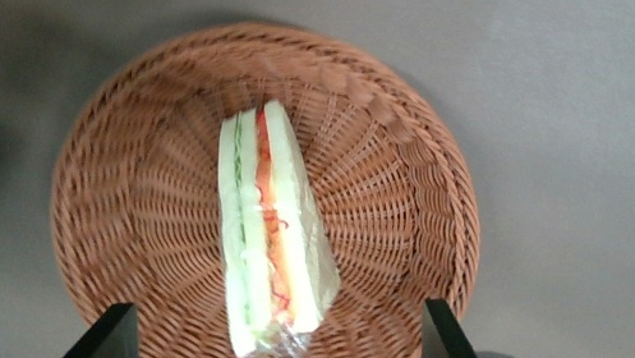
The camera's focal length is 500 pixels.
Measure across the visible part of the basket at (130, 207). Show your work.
Actual size: about 28.7 cm
Edges: (51, 217), (478, 217)
Size in the image = 478 - 51 = 427 px
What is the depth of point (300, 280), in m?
0.274
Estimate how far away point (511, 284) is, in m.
0.393
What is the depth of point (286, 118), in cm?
33.3
